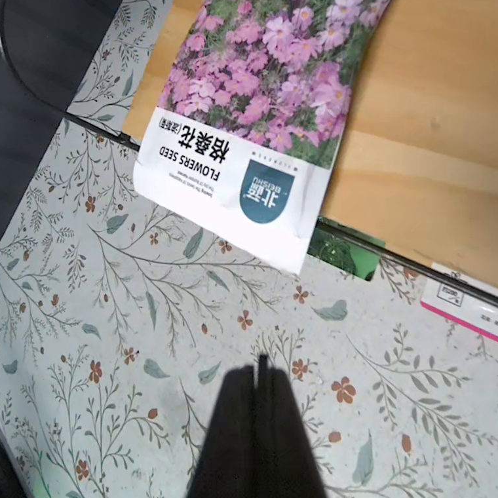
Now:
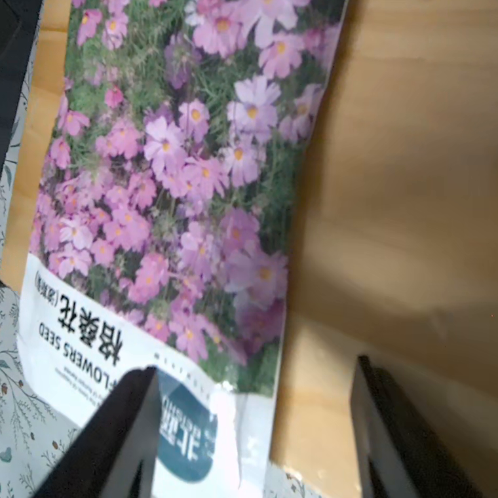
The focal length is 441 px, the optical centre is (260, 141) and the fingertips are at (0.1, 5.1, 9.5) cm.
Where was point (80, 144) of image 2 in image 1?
[214, 35]
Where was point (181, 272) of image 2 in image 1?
[278, 104]
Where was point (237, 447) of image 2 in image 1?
[303, 196]
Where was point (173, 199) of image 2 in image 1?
[279, 64]
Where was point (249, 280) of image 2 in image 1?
[328, 98]
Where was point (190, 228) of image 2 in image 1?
[289, 79]
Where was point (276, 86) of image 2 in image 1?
out of view
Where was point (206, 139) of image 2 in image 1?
[309, 28]
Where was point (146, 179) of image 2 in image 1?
[261, 54]
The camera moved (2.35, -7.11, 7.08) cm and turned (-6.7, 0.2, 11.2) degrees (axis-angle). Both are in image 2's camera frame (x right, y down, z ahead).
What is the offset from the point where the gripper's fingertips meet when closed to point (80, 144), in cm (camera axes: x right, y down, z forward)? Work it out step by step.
Match in image 1: (214, 35)
Lens distortion: small, but non-square pixels can throw off triangulation
Depth ~ 14.5 cm
Right of the camera = (x - centre x) * depth / focal length = (80 - 260) * 14.5 / 441 = -5.9 cm
Down from the camera = (y - centre y) * depth / focal length = (144 - 141) * 14.5 / 441 = 0.1 cm
From the fingertips = (right, down, depth) - fingertips = (-5.9, 0.1, 14.5) - (0.1, 5.1, 9.5) = (-6.0, -5.0, 5.0) cm
Between the fingers? no
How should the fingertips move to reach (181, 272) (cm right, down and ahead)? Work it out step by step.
Match in image 1: (278, 104)
Lens distortion: small
With the camera's turn undone = (278, 104) rotated by (6.7, -0.2, -11.2) degrees = (264, 49)
Shift in y = 49 - 272 = -223 px
Pixels from centre = 49 - 141 = -92 px
Depth = (focal length * move down - pixels from centre * move ahead) / shift = (441 * (-7.11) - (-92) * 7.08) / (-223) = (-3135.51 - (-651.36)) / (-223) = -2484.15 / (-223) = 11.1 cm
Right of the camera ~ -2.0 cm
Down from the camera ~ 3.1 cm
From the fingertips = (right, down, depth) - fingertips = (-2.0, 3.1, 11.1) - (0.1, 5.1, 9.5) = (-2.1, -2.0, 1.6) cm
Between the fingers? no
